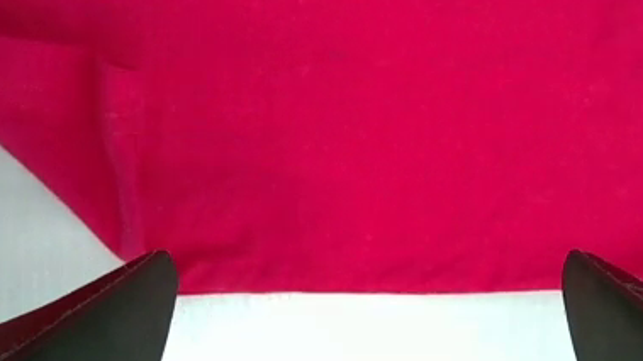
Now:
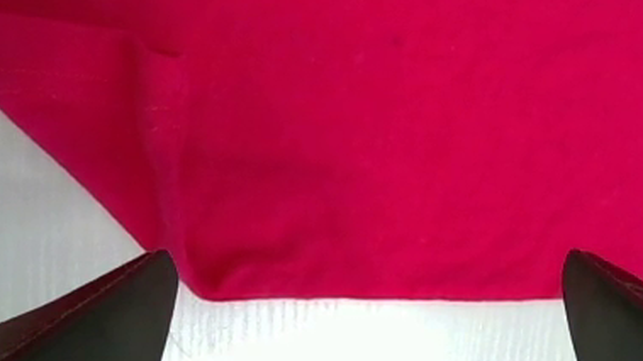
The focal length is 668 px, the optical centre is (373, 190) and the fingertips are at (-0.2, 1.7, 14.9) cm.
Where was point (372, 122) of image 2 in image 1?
[317, 130]
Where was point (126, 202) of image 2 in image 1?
[89, 205]
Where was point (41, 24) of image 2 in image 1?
[10, 42]
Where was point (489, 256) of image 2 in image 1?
[432, 252]
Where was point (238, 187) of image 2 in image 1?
[193, 190]
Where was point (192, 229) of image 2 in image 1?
[151, 230]
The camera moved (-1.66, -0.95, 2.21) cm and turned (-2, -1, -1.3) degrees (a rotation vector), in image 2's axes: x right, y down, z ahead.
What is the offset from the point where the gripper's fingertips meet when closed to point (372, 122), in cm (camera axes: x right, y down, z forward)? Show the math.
Match in image 1: (317, 130)
Lens distortion: small
Without the rotation = (317, 130) rotated by (2, 1, 1.3) degrees = (330, 105)
Shift in x = 330 − 372 = -42 px
Pixels from centre = 330 − 373 = -43 px
Depth = (focal length × move right − pixels from centre × move ahead) / shift = (668 × (-1.66) − (-43) × 2.21) / (-42) = (-1108.88 − (-95.03)) / (-42) = -1013.85 / (-42) = 24.1 cm
Right of the camera = (x − centre x) × depth / focal length = (372 − 373) × 24.1 / 668 = 0.0 cm
Down from the camera = (y − centre y) × depth / focal length = (122 − 190) × 24.1 / 668 = -2.5 cm
Offset = (right, down, depth) − fingertips = (0.0, -2.5, 24.1) − (-0.2, 1.7, 14.9) = (0.2, -4.2, 9.2) cm
Between the fingers? no
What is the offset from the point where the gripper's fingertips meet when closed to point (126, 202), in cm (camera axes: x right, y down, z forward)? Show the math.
Match in image 1: (89, 205)
Lens distortion: small
Without the rotation = (89, 205) rotated by (2, 1, 1.3) degrees = (103, 175)
Shift in y = 175 − 202 = -27 px
Pixels from centre = 175 − 190 = -15 px
Depth = (focal length × move down − pixels from centre × move ahead) / shift = (668 × (-0.95) − (-15) × 2.21) / (-27) = (-634.6 − (-33.15)) / (-27) = -601.45 / (-27) = 22.3 cm
Right of the camera = (x − centre x) × depth / focal length = (126 − 373) × 22.3 / 668 = -8.2 cm
Down from the camera = (y − centre y) × depth / focal length = (202 − 190) × 22.3 / 668 = 0.4 cm
Offset = (right, down, depth) − fingertips = (-8.2, 0.4, 22.3) − (-0.2, 1.7, 14.9) = (-8.0, -1.3, 7.4) cm
Between the fingers? no
